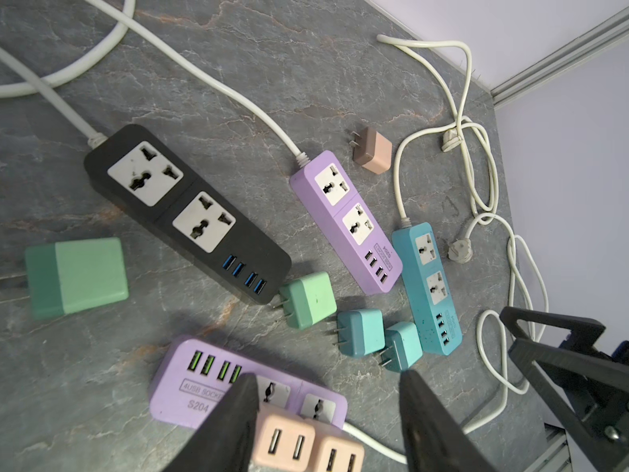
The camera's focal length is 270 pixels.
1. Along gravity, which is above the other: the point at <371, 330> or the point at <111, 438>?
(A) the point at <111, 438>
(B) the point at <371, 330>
(B) the point at <371, 330>
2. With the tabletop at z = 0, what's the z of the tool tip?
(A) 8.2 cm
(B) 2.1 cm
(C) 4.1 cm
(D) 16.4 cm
(D) 16.4 cm
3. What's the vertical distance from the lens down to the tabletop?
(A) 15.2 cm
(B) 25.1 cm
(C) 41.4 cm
(B) 25.1 cm
